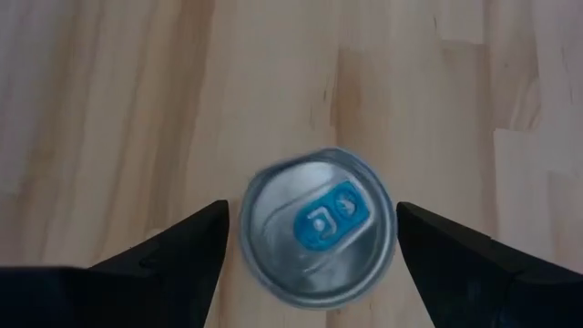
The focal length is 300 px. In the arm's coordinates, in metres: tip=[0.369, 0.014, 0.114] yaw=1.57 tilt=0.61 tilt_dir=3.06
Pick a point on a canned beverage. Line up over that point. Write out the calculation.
Canned beverage: pixel (319, 236)
Spot straight below the gripper: (320, 218)
Gap right in the picture ~ -0.002 m
Gap up in the picture ~ -0.006 m
Picture right, in the arm's axes = (cos(yaw), sin(yaw)) = (cos(1.57), sin(1.57)) = (0.001, 1.000)
Picture up, in the arm's axes = (-sin(yaw), cos(yaw)) = (-1.000, 0.001)
Move = gap right * picture right + gap up * picture up = -0.002 * (0.001, 1.000) + (-0.006) * (-1.000, 0.001) = (0.006, -0.002) m
Goal = tip + move = (0.369, 0.014) + (0.006, -0.002) = (0.375, 0.012) m
Length of the move = sqrt(0.006**2 + (-0.002)**2) = 0.006 m
Lined up before moving (within 0.02 m)? 0.006 < 0.02, so yes
